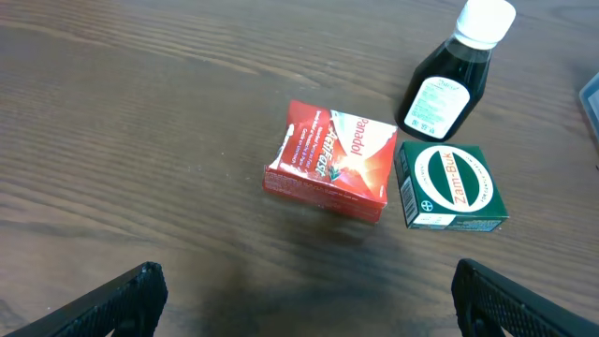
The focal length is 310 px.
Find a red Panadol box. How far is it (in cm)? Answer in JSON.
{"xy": [329, 161], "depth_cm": 20.9}
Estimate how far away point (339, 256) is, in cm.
20.4
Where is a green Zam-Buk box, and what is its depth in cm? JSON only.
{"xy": [452, 185], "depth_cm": 21.4}
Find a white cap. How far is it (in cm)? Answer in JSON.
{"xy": [485, 22], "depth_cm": 18.7}
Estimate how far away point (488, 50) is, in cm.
20.3
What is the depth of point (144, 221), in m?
0.207
